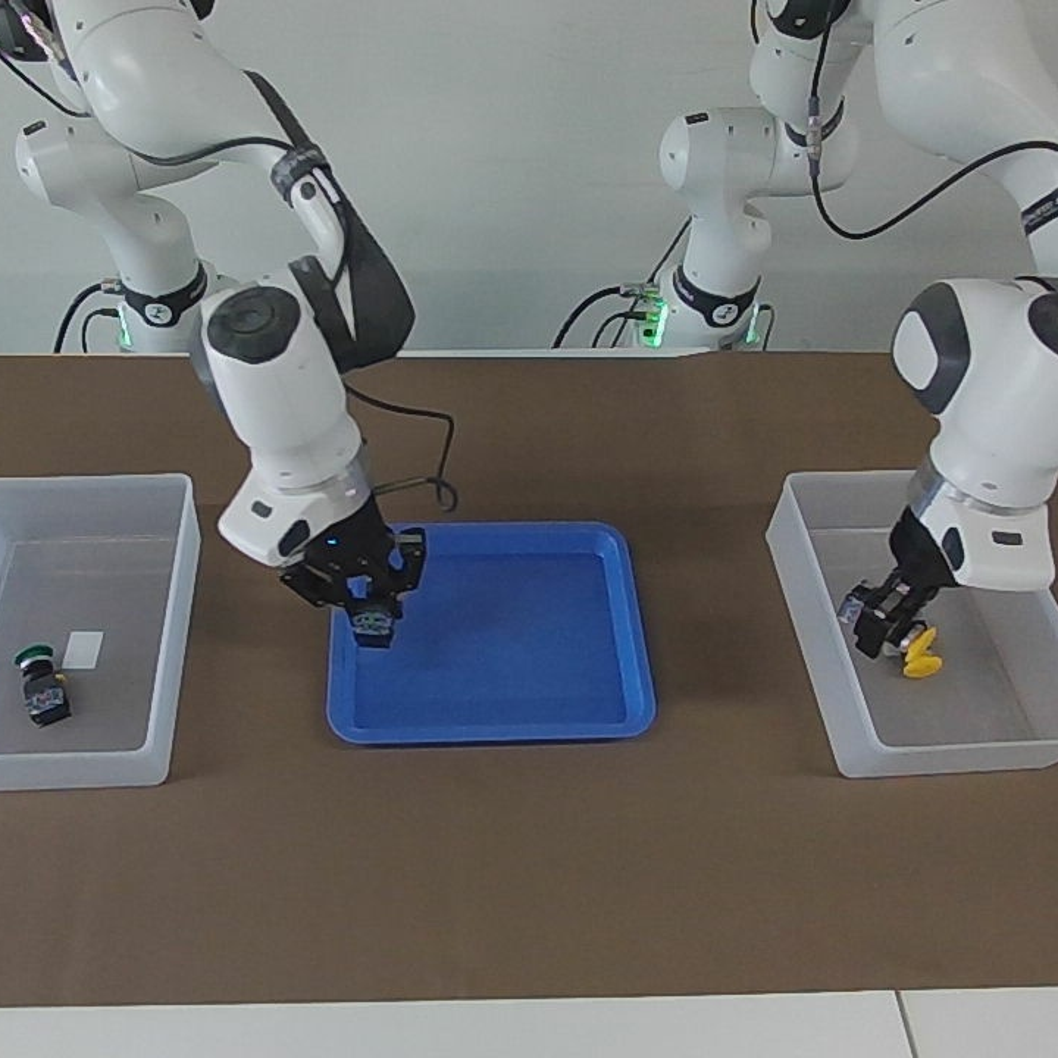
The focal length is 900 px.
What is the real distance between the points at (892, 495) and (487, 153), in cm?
102.9
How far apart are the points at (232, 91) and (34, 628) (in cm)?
59.8
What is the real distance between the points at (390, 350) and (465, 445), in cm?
42.6
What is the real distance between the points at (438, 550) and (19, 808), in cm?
50.2
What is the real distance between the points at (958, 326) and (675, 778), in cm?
48.7
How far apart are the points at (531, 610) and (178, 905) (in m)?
0.462
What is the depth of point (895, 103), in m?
0.735
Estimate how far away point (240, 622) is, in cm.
99.2
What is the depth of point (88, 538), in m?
1.048
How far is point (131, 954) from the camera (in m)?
0.795
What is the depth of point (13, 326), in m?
1.963
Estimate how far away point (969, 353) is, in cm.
64.3
